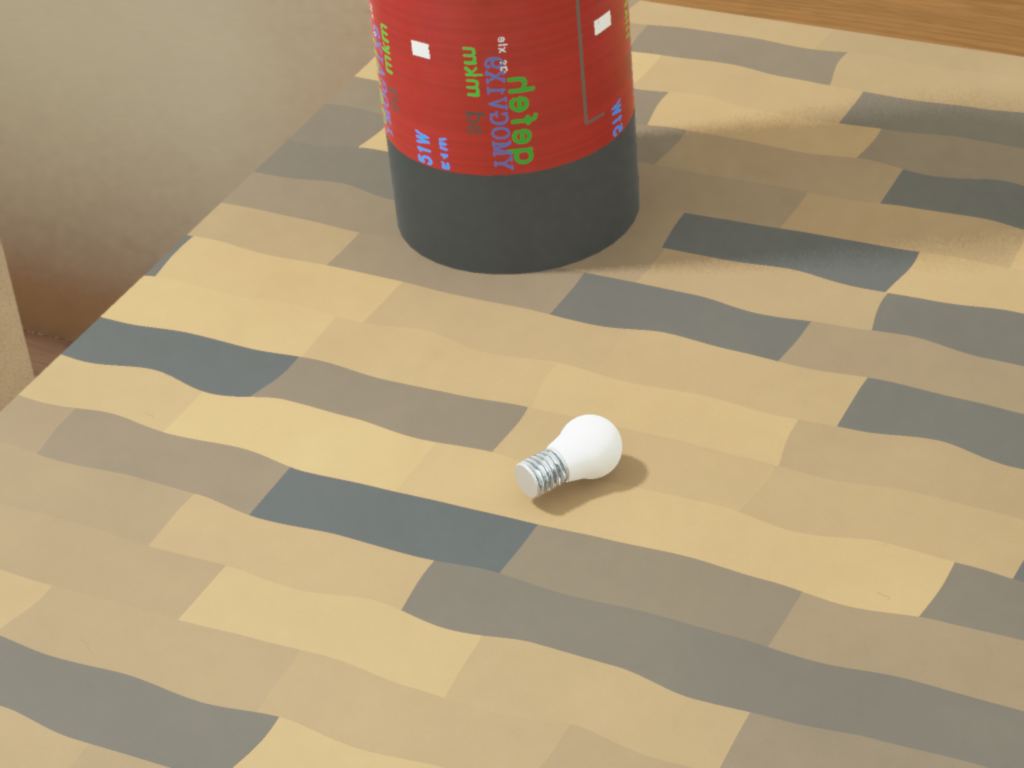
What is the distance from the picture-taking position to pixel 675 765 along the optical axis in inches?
24.89

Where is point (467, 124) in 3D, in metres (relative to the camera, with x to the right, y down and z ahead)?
(-0.015, -0.086, 0.798)

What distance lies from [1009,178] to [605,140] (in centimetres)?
15.0

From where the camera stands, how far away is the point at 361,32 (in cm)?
203.6

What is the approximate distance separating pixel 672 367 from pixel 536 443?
57 mm

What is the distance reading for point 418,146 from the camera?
32.07 inches

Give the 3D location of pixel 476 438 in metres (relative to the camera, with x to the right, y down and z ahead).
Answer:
(-0.011, 0.017, 0.756)

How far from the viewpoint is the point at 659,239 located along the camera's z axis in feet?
2.759

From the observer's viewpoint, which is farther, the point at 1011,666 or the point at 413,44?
the point at 413,44

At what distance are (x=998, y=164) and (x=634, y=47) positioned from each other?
0.167 metres

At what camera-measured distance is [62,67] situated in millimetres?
2220

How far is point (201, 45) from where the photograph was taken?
6.977ft

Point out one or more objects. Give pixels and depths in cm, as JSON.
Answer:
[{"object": "bulb", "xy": [572, 456], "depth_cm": 72.1}]

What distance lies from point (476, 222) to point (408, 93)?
50 mm

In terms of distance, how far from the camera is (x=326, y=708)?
26.03 inches

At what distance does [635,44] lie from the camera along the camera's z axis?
96.0 cm

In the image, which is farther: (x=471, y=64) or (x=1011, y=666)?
(x=471, y=64)

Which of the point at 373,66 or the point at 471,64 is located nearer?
the point at 471,64
